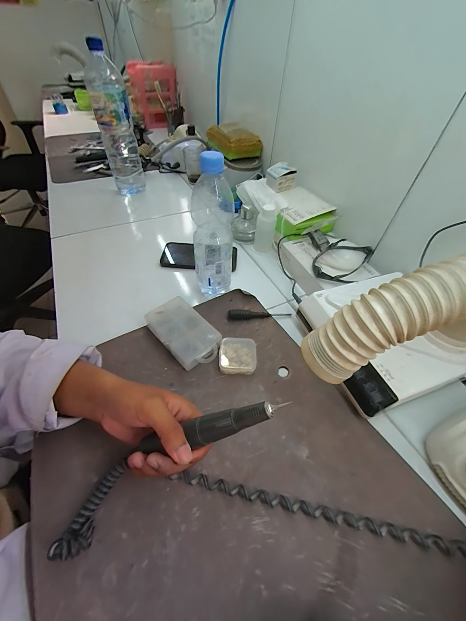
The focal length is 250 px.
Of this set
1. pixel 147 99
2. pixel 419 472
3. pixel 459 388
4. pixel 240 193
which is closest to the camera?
pixel 419 472

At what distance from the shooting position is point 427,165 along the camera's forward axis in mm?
388

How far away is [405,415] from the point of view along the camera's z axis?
1.165ft

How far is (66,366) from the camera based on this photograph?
0.298 metres

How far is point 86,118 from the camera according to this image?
125.2cm

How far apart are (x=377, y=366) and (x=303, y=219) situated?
0.336 m

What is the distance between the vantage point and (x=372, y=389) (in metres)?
0.316

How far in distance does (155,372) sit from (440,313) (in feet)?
1.152

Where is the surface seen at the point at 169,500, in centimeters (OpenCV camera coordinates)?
(-7.1, 21.2, 27.6)

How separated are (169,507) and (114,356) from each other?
21.9 centimetres

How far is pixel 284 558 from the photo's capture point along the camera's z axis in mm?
250

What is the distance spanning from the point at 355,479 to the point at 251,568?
14.8cm

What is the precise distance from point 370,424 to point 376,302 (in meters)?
0.202

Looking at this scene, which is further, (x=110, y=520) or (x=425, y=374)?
(x=425, y=374)

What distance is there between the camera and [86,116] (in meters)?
1.255

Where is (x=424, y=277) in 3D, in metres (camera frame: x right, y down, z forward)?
(0.172, -0.029, 0.224)

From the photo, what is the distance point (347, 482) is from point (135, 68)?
59.50 inches

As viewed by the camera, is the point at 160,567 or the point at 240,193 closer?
the point at 160,567

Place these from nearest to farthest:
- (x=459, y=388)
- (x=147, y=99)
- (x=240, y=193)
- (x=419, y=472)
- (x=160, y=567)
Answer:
(x=160, y=567)
(x=419, y=472)
(x=459, y=388)
(x=240, y=193)
(x=147, y=99)

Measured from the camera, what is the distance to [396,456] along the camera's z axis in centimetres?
31.8

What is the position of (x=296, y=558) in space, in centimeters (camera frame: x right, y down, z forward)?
(6.4, 25.0, 25.1)

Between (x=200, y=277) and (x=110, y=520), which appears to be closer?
(x=110, y=520)

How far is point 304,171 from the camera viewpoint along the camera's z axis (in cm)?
65.9
